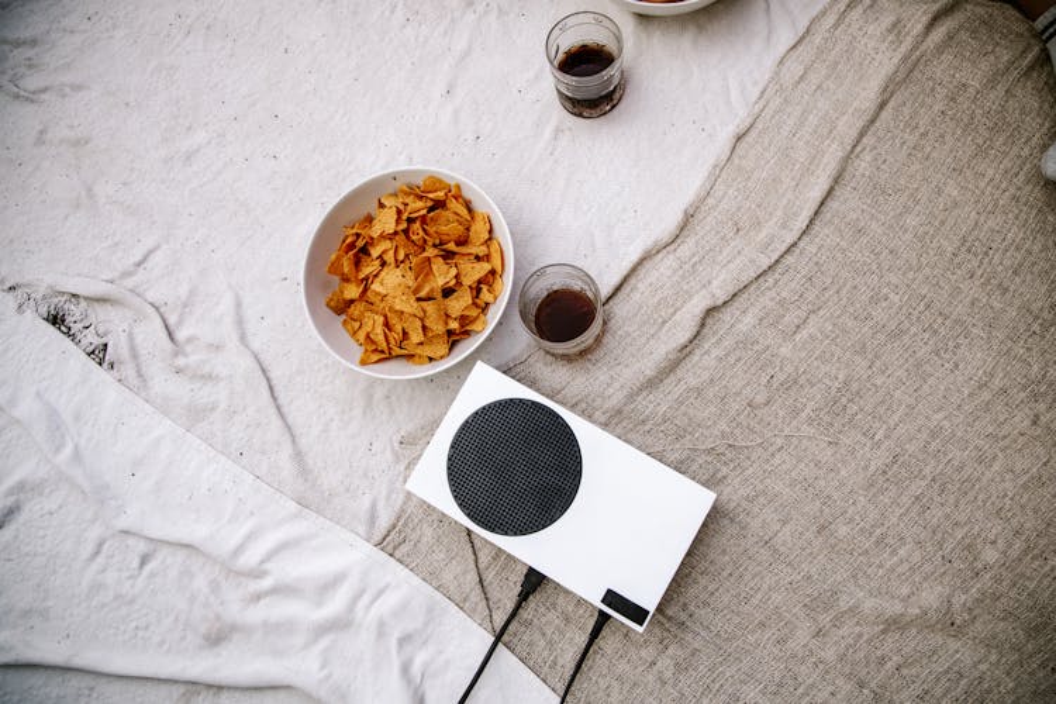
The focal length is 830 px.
- Edge to edge, how wide is the bowl rim seen at (468, 341)? A rough figure will do.
- 21 cm.
- I need the length of the clear glass tumbler seen at (586, 64). A rough figure will do.
- 11 cm.
- How wide is the bowl of chips seen at (409, 273) from the gripper's point of view? A rough figure will do.
- 21 cm.
- I want to know how far the bowl rim seen at (468, 341) is from the camera. A rough figure will do.
- 81 cm.
